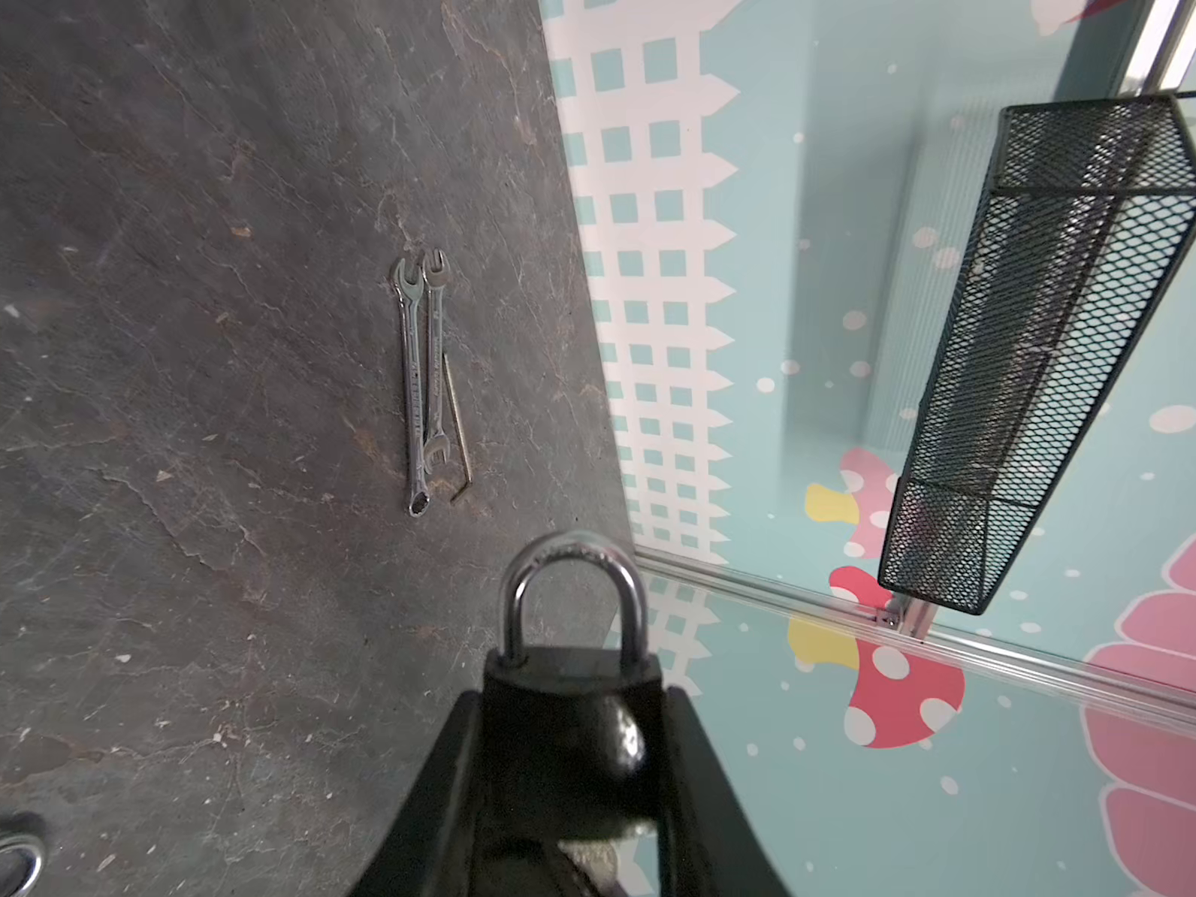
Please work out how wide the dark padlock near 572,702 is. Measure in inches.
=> Around 1.2 in.
